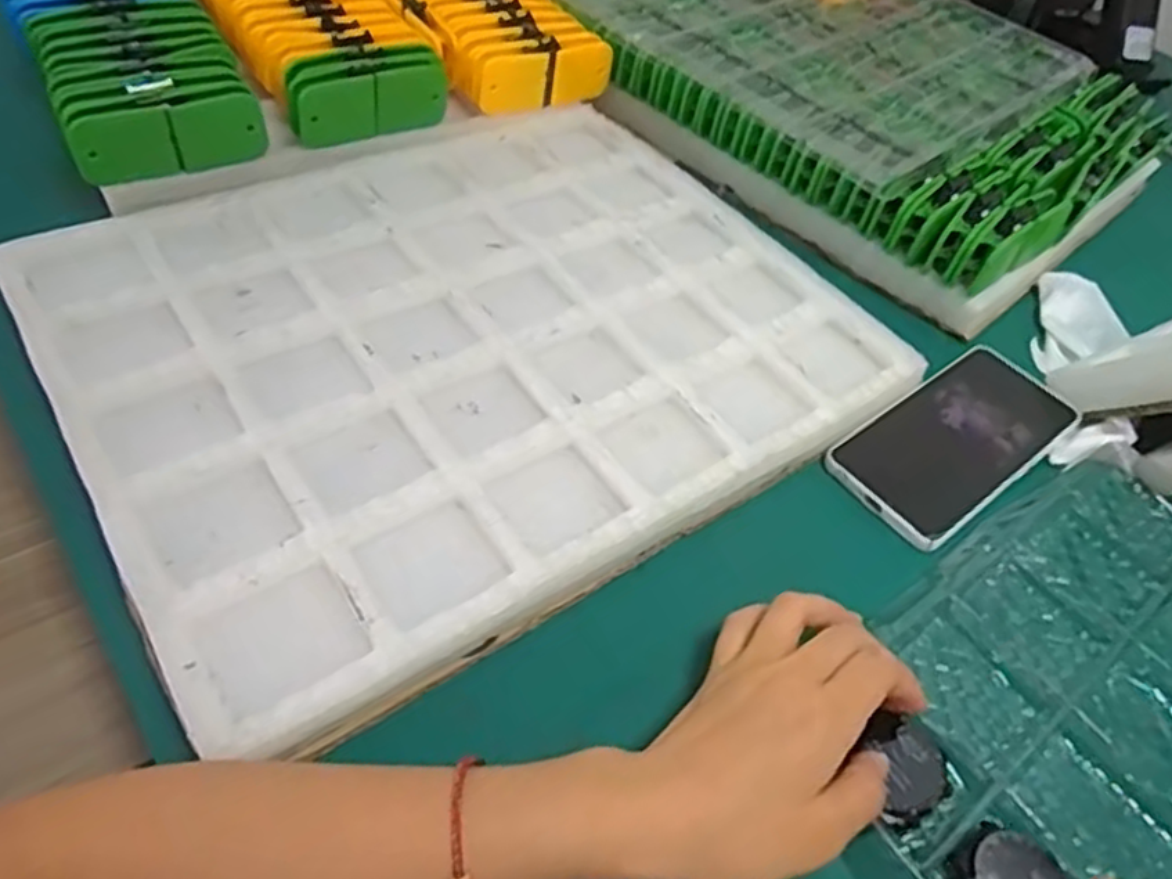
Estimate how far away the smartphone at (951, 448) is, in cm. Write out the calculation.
Edges: (872, 510), (1027, 375)
Actual span parallel to the image plane ≈ 12.4 cm
Apparent span = √((1027 - 872)² + (510 - 375)²) = 206 px
Focal length ≈ 880 px
Distance = focal length · actual span / apparent span = 880 · 12.4 / 206 = 53.0 cm
